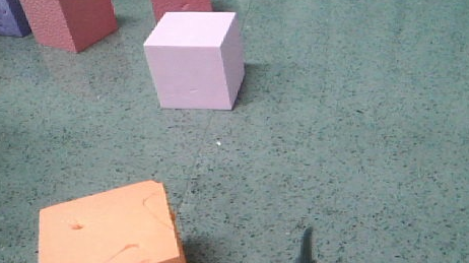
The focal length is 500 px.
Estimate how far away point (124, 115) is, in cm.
42.9
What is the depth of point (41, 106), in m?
0.45
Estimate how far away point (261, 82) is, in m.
0.46
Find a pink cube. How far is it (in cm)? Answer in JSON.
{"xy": [193, 49], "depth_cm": 38.9}
